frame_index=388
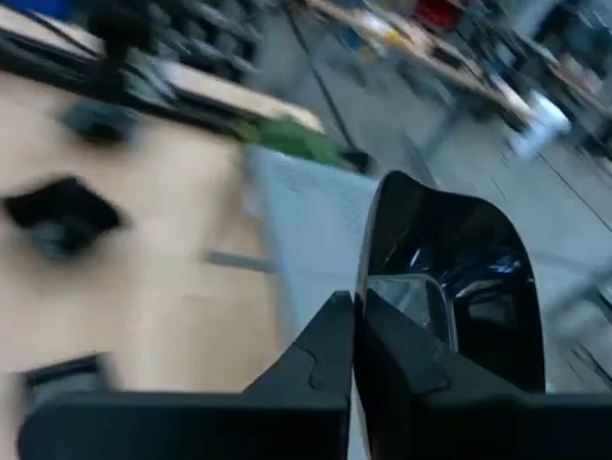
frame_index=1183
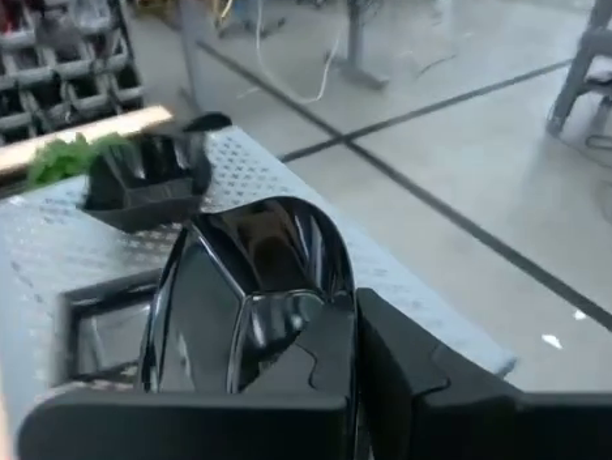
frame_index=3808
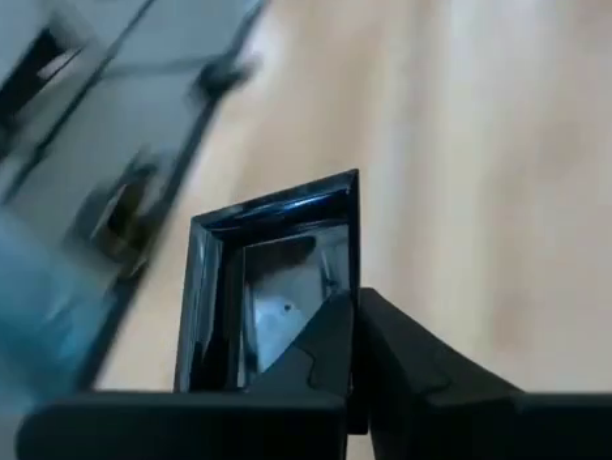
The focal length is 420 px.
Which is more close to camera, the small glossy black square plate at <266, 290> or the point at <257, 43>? The small glossy black square plate at <266, 290>
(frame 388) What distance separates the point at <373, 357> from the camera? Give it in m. 0.08 meters
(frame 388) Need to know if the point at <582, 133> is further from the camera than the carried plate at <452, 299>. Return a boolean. True
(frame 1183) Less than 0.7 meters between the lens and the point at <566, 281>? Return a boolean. False
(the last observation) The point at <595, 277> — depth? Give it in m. 0.20 meters
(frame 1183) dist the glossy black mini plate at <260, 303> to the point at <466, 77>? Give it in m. 3.25 meters
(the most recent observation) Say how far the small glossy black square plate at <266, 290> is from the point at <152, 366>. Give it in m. 0.15 meters
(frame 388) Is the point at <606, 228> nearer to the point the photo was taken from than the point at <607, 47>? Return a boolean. True
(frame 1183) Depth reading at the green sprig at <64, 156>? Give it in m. 0.42 meters
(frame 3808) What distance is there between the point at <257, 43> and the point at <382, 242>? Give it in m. 0.25 meters
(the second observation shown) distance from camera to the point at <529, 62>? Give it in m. 3.14 meters
